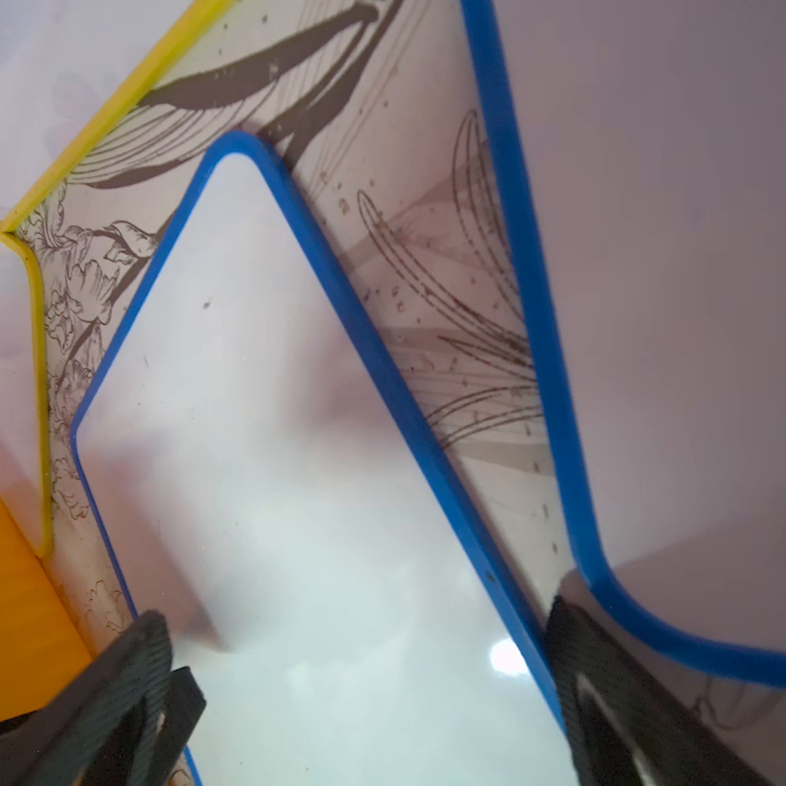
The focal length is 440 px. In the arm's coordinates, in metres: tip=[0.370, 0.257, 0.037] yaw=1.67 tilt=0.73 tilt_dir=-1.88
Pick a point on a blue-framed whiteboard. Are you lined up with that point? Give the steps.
Blue-framed whiteboard: at (747, 170)
Spot straight below the gripper: (429, 574)
Offset right in the image ≈ 0.053 m
Offset up in the image ≈ 0.085 m
Image right, in the arm's axes = (cos(yaw), sin(yaw)) = (cos(1.67), sin(1.67)) = (-0.099, 0.995)
Image up, in the arm's axes = (-sin(yaw), cos(yaw)) = (-0.995, -0.099)
Move = offset right × image right + offset up × image up = 0.053 × (-0.099, 0.995) + 0.085 × (-0.995, -0.099) = (-0.090, 0.044) m
Target = tip + move = (0.370, 0.257) + (-0.090, 0.044) = (0.280, 0.301) m
Length of the move = √((-0.090)² + 0.044²) = 0.100 m
Lined up (within 0.02 m)? 0.100 ≥ 0.02, so no
